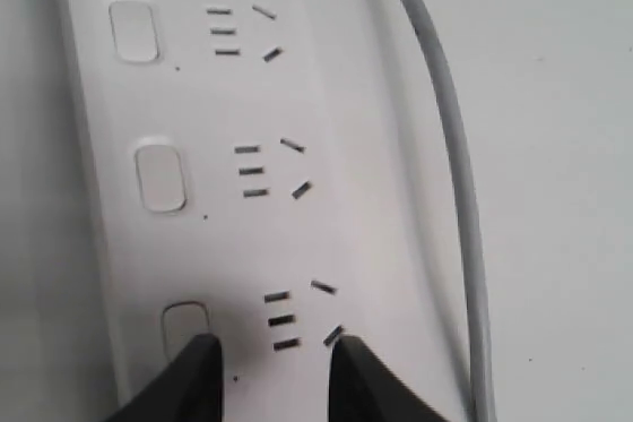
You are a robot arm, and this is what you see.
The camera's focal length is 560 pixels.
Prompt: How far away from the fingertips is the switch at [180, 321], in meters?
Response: 0.034 m

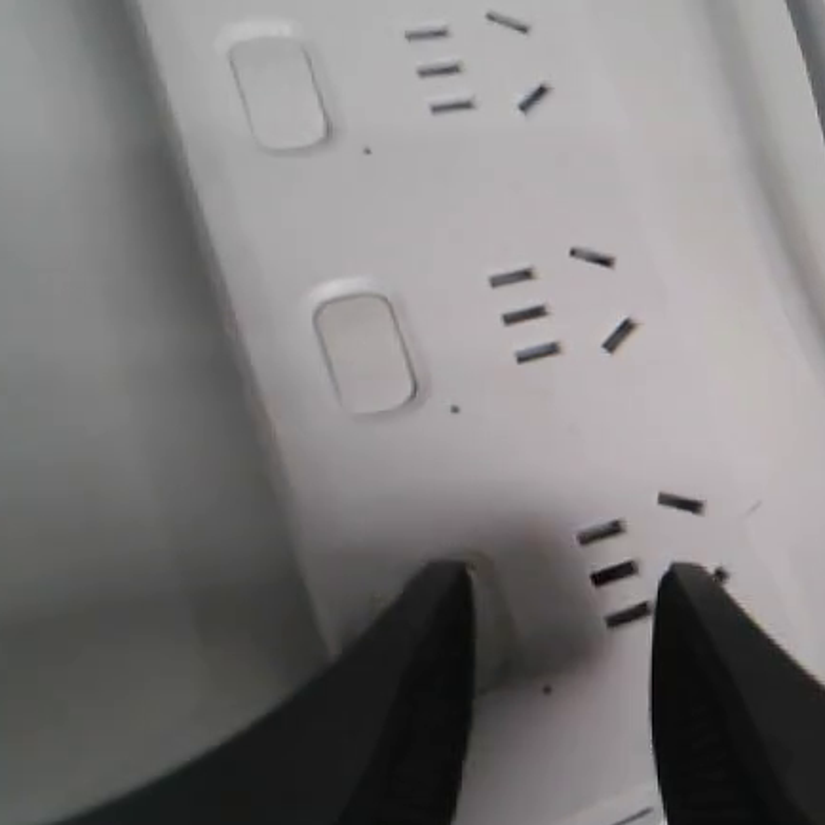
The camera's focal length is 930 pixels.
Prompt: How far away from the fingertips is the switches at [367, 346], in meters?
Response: 0.055 m

